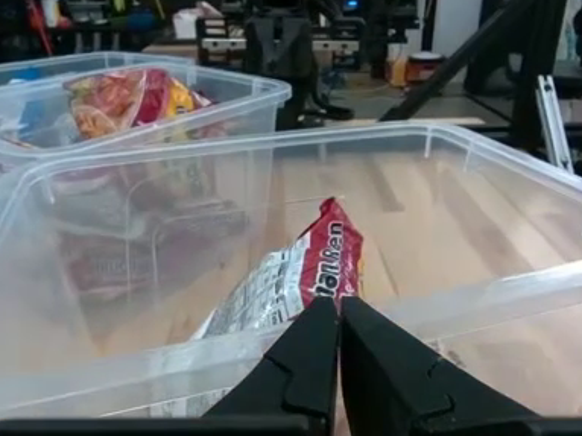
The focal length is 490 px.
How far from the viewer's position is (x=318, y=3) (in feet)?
1.892

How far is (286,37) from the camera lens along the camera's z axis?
0.537m

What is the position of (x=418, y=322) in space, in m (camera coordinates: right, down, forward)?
(0.038, 0.031, 0.145)

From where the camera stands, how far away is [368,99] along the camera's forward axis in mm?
4474

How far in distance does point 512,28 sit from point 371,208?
1.729 feet

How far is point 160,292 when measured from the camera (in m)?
0.313

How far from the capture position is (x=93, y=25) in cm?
359.3

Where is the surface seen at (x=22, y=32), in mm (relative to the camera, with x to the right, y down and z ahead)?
(-2146, -1477, 3931)

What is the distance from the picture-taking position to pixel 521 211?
10.19 inches

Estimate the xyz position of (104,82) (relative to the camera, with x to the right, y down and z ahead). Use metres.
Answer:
(-0.133, -0.096, 0.352)

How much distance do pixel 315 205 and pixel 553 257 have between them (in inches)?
5.75

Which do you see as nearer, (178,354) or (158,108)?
(178,354)

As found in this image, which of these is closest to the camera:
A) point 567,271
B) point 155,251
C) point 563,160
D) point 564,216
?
point 567,271

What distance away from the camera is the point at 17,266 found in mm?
218

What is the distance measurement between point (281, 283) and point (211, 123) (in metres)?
0.201

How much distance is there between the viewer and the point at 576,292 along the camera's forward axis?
16.6cm

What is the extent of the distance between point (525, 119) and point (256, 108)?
521mm

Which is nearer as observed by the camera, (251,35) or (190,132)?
(190,132)

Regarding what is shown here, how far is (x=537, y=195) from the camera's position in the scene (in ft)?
0.808

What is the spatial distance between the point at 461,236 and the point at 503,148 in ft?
0.219

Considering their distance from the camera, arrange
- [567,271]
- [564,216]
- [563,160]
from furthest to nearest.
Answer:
1. [563,160]
2. [564,216]
3. [567,271]

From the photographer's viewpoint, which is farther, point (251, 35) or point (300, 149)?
point (251, 35)

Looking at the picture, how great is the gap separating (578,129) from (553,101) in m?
0.111
